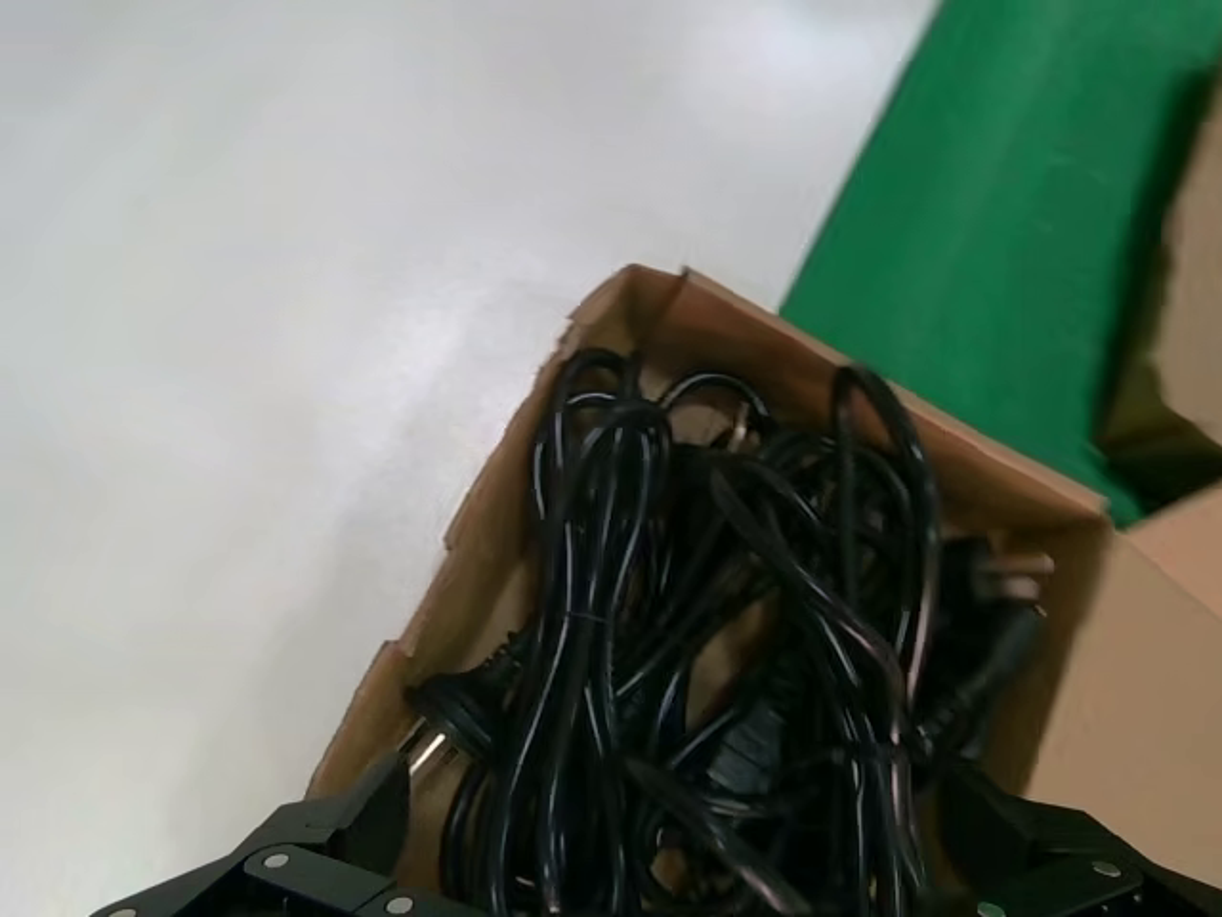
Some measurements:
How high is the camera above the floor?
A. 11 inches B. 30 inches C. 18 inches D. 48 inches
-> A
